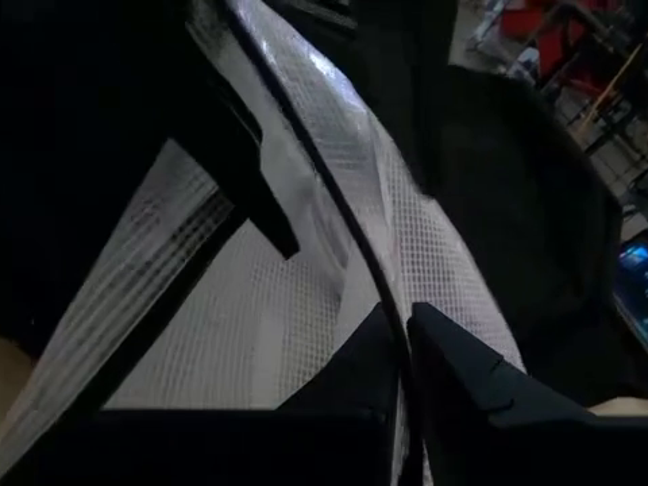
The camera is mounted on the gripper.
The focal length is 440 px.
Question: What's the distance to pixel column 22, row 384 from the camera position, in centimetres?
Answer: About 18 centimetres from the camera.

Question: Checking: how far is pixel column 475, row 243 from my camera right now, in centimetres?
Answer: 30 centimetres, roughly.

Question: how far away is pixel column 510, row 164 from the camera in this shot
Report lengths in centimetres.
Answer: 36 centimetres from the camera.

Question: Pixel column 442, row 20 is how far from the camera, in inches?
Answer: Its depth is about 5 inches.

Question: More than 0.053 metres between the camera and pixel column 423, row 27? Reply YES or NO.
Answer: YES

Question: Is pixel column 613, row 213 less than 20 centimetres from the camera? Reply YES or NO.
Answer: NO

